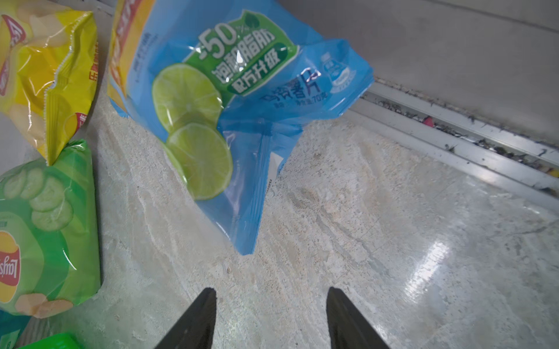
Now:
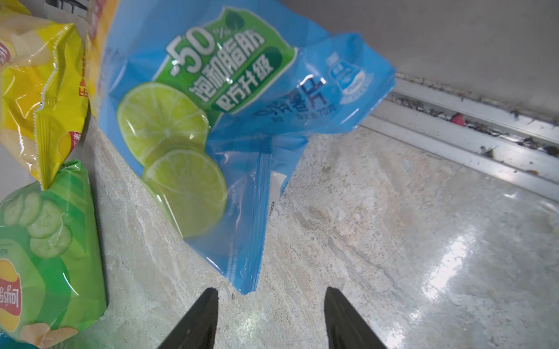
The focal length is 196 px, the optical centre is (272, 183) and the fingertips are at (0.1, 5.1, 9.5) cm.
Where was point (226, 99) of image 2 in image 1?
[240, 82]
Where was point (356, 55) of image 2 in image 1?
[344, 56]
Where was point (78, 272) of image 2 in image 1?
[76, 248]
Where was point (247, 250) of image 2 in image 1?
[248, 216]
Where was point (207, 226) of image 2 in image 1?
[215, 192]
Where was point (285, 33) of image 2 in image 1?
[290, 33]
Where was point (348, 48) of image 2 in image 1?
[338, 50]
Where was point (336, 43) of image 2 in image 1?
[328, 45]
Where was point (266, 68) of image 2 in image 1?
[274, 59]
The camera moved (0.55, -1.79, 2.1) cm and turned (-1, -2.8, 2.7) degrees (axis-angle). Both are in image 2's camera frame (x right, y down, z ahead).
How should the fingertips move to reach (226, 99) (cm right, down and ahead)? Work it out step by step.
In image 1: (240, 82)
Lens distortion: small
Without the rotation = (240, 82) rotated by (1, 2.8, -2.7) degrees = (245, 80)
Shift in x = 245 − 226 = 19 px
Pixels from centre = 245 − 272 = -27 px
Depth = (focal length × move right − pixels from centre × move ahead) ÷ shift = (196 × 0.55 − (-27) × 2.1) ÷ 19 = (107.8 − (-56.7)) ÷ 19 = 164.5 ÷ 19 = 8.7 cm
Right of the camera ≈ -2.0 cm
Down from the camera ≈ -3.5 cm
From the fingertips = (right, down, depth) − fingertips = (-2.0, -3.5, 8.7) − (0.1, 5.1, 9.5) = (-2.1, -8.6, -0.8) cm
Between the fingers? no
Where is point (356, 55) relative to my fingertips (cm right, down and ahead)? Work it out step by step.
In image 1: (344, 56)
Lens distortion: small, but non-square pixels can throw off triangulation
Depth ≈ 7.9 cm
Right of the camera ≈ 3.4 cm
Down from the camera ≈ -4.8 cm
From the fingertips = (right, down, depth) − fingertips = (3.4, -4.8, 7.9) − (0.1, 5.1, 9.5) = (3.3, -9.9, -1.6) cm
Between the fingers? no
